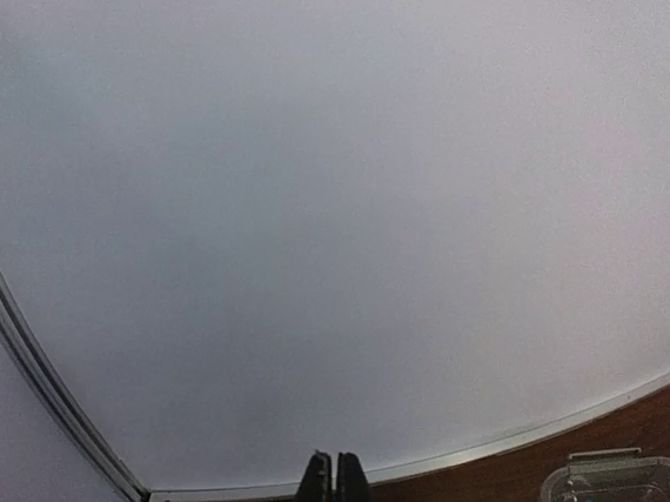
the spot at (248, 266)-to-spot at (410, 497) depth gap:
7.8 cm
